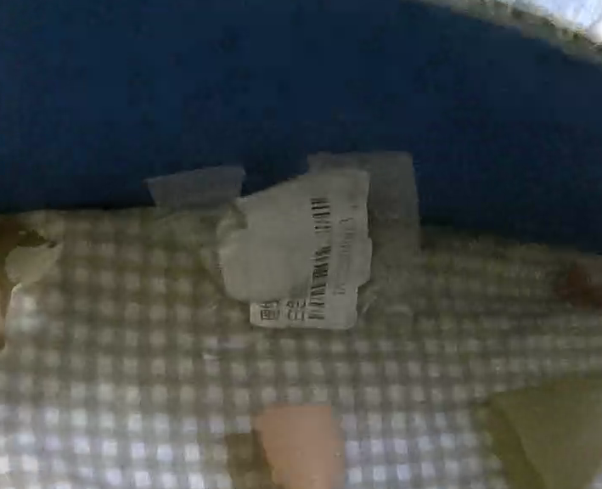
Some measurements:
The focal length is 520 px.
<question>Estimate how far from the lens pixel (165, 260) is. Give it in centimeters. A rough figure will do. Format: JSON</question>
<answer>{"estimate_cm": 14}</answer>
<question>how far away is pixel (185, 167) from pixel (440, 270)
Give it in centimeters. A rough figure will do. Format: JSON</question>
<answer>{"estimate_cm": 9}</answer>
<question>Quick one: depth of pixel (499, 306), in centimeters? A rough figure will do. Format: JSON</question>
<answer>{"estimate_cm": 16}</answer>
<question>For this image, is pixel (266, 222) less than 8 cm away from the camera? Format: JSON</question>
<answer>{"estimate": false}</answer>
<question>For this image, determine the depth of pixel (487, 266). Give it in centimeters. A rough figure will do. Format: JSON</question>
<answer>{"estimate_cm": 17}</answer>
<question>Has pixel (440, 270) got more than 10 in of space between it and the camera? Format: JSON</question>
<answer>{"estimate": false}</answer>
